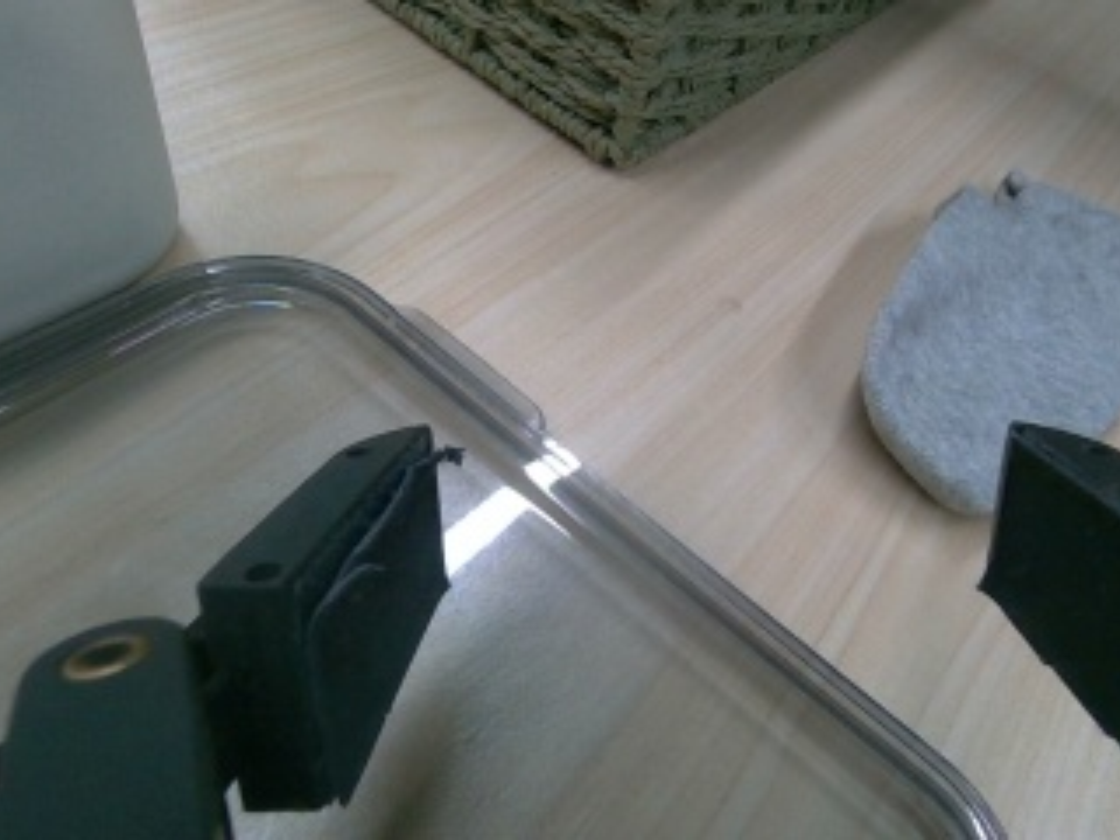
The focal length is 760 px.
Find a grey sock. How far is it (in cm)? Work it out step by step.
Location: (1023, 316)
Endpoints: (901, 282), (1119, 409)
Size in the image = √((1119 - 901)² + (409 - 282)²) = 252 px
True size ≈ 7.0 cm
Depth = focal length × true size / size in the image = 760 × 7.0 / 252 = 21.1 cm
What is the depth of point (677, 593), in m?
0.149
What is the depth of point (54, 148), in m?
0.123
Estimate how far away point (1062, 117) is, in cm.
30.7
